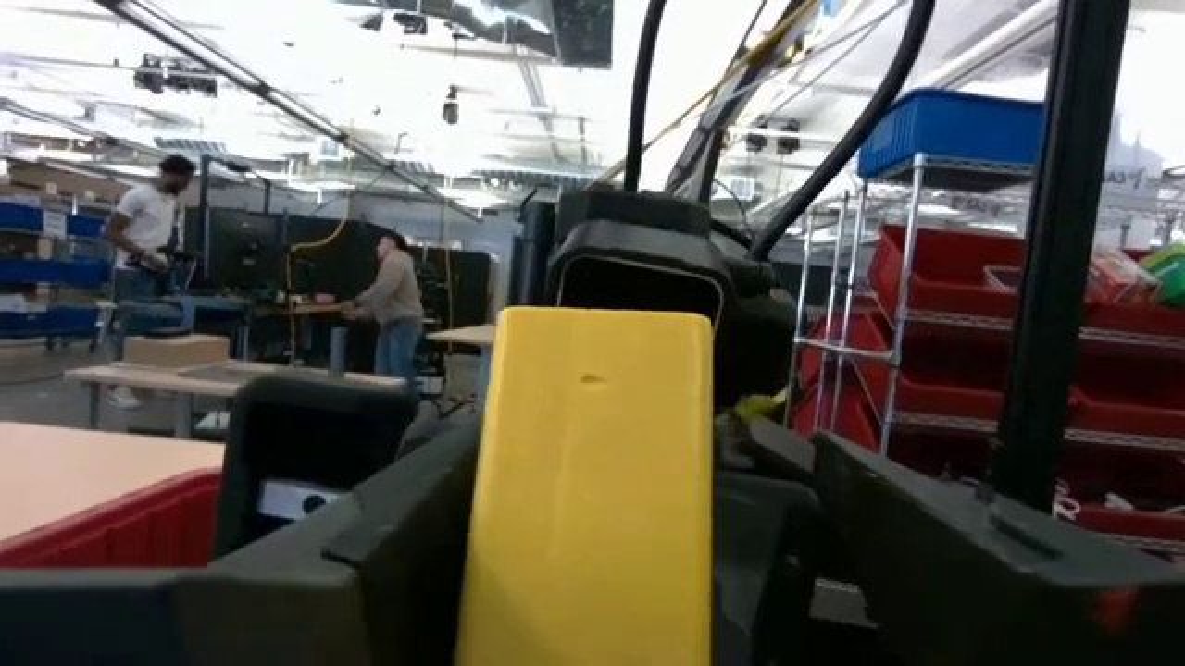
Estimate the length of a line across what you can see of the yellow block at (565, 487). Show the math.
Actual size: about 3.2 cm
Opposite edges: (476, 487), (709, 489)
Size in the image = sqrt((709 - 476)^2 + (489 - 487)^2) = 233 px
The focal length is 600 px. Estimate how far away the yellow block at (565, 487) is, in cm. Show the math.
Depth = focal length * actual size / size in the image = 600 * 3.2 / 233 = 8.2 cm
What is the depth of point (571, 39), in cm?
376.9
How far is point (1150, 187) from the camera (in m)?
1.902
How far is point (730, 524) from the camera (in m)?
0.141
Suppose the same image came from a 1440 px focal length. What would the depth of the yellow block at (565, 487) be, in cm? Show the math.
Depth = focal length * actual size / size in the image = 1440 * 3.2 / 233 = 19.8 cm
